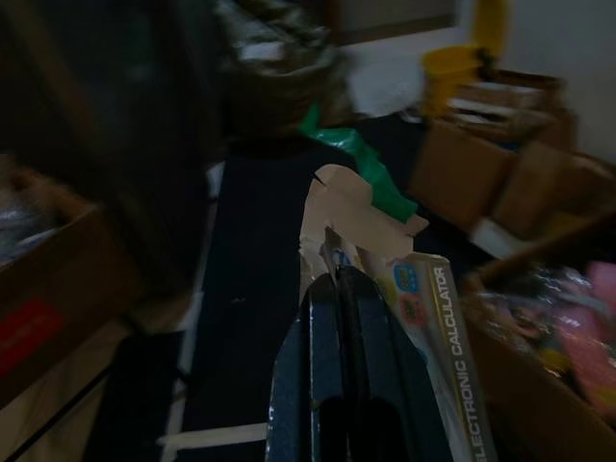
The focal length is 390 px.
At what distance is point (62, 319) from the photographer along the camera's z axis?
20.59 inches

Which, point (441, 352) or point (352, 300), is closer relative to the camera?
point (352, 300)

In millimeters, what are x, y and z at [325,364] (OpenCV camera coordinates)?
(3, 25, 72)

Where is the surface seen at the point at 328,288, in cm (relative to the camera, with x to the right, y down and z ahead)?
(0.5, 1.4, 9.2)

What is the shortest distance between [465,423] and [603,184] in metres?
0.885

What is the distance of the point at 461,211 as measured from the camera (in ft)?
3.177

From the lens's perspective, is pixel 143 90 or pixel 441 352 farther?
pixel 143 90

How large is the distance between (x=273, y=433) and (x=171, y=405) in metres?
0.908

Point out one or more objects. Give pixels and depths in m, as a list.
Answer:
- torn cardboard calculator package (423,317): 0.129 m
- green scrap (371,173): 0.145 m

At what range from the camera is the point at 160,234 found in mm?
949

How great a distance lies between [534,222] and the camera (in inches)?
32.77

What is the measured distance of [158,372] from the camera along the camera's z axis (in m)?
0.908

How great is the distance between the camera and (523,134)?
34.26 inches

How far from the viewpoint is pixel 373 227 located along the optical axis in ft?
0.449

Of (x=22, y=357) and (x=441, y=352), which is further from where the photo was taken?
(x=22, y=357)

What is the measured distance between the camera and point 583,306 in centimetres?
49.1

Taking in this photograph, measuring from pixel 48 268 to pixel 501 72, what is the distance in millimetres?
1061

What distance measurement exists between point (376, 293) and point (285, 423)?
36 mm
